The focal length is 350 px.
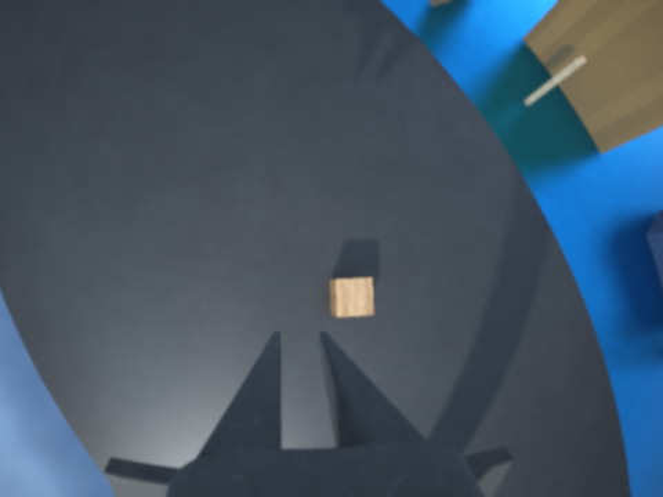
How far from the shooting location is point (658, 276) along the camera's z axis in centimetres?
159.0

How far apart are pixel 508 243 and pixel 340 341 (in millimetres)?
229

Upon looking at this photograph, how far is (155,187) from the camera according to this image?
0.328 metres

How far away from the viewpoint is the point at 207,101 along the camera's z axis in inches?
13.59

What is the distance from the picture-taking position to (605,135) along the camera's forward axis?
1.480 meters

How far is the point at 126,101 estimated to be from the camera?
0.331 meters

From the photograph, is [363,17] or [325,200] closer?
[325,200]

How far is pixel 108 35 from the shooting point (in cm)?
33.5

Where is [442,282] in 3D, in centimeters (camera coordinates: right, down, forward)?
(12.0, 3.6, 36.3)

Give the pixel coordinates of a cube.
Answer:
(351, 297)

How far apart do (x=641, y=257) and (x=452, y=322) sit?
85.32 inches

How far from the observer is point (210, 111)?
0.345 m

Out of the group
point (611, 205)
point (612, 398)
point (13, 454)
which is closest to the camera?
point (13, 454)

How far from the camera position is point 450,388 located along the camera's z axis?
35.3 centimetres

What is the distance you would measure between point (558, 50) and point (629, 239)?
44.66 inches

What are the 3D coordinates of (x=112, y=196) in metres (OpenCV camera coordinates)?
(-0.233, -0.057, 0.319)

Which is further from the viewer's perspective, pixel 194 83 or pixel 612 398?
pixel 612 398

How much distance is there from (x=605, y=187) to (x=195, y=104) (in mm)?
2122
